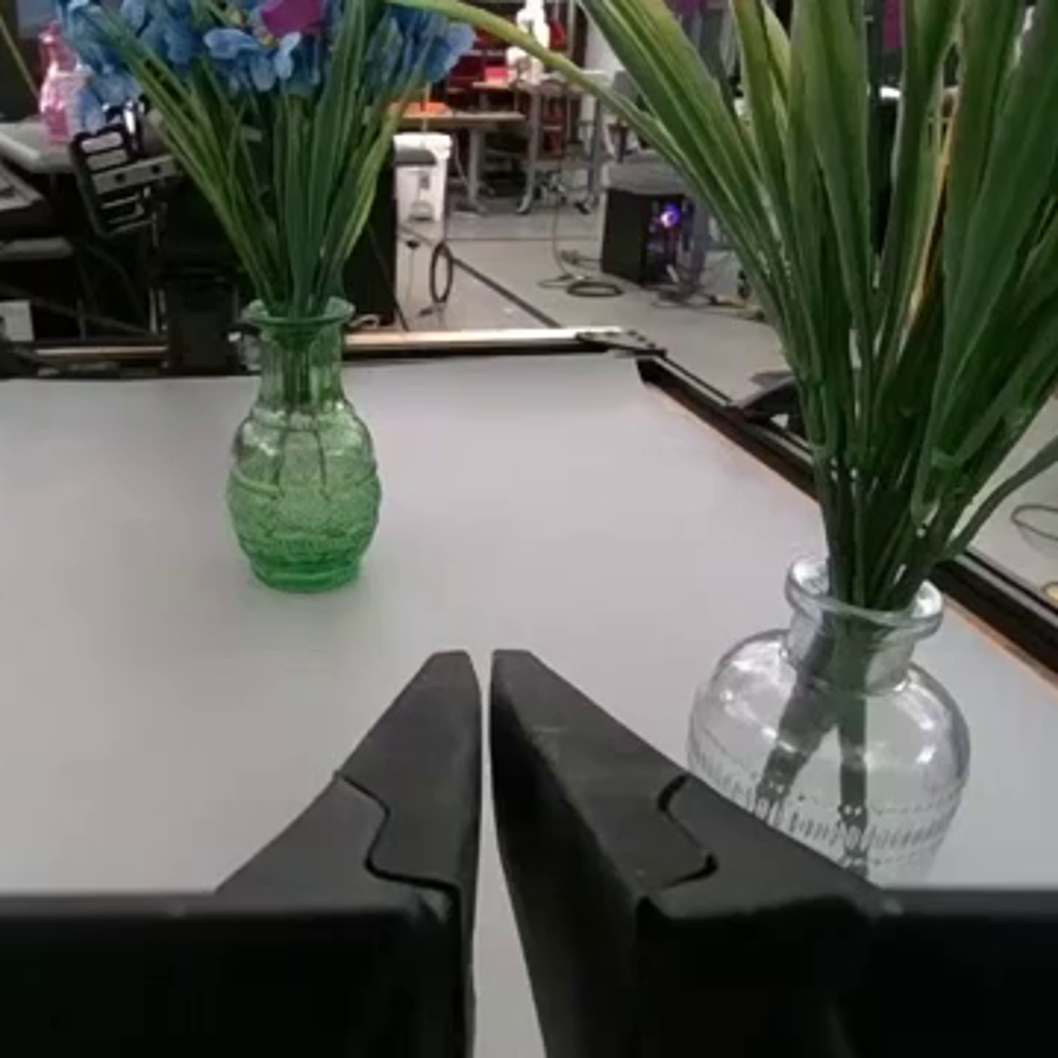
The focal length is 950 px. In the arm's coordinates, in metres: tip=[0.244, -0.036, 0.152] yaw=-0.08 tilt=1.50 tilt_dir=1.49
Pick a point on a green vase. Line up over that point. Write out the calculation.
Green vase: at (304, 468)
Where the gripper would land: below the picture
Error right in the picture ≈ -0.048 m
Error up in the picture ≈ 0.313 m
Picture right, in the arm's axes = (cos(yaw), sin(yaw)) = (cos(-0.08), sin(-0.08)) = (0.997, -0.080)
Picture up, in the arm's axes = (-sin(yaw), cos(yaw)) = (0.080, 0.997)
Move = error right × picture right + error up × picture up = -0.048 × (0.997, -0.080) + 0.313 × (0.080, 0.997) = (-0.023, 0.316) m
Target = tip + move = (0.244, -0.036) + (-0.023, 0.316) = (0.221, 0.280) m
Distance to move = √((-0.023)² + 0.316²) = 0.317 m
Already lined up (within 0.02 m)? 0.317 ≥ 0.02, so no
